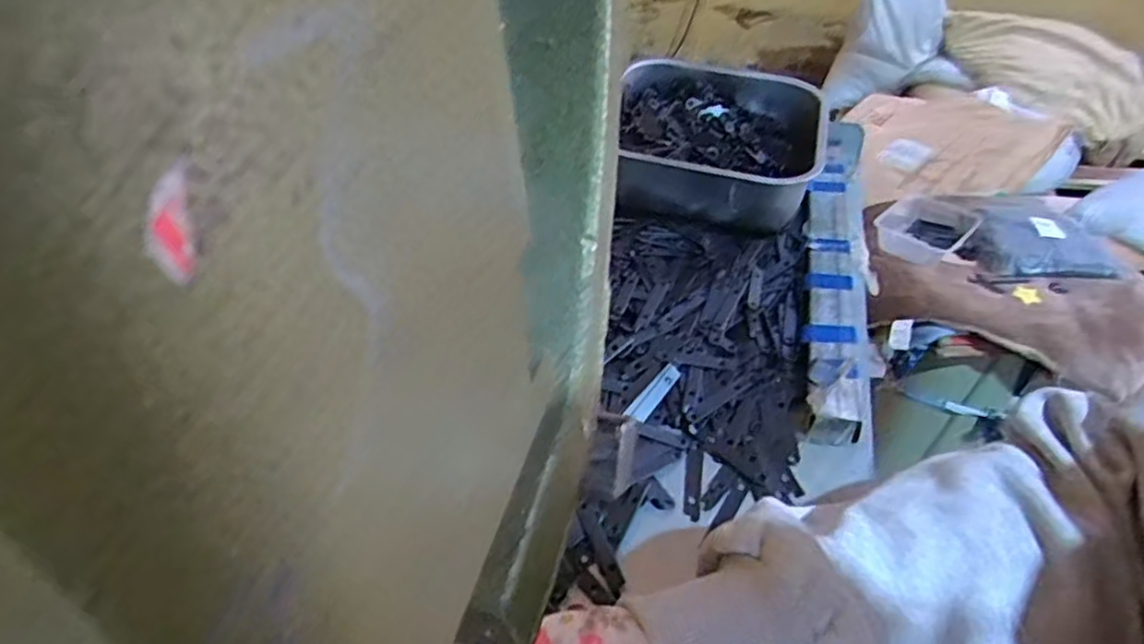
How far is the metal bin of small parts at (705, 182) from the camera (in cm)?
61.6
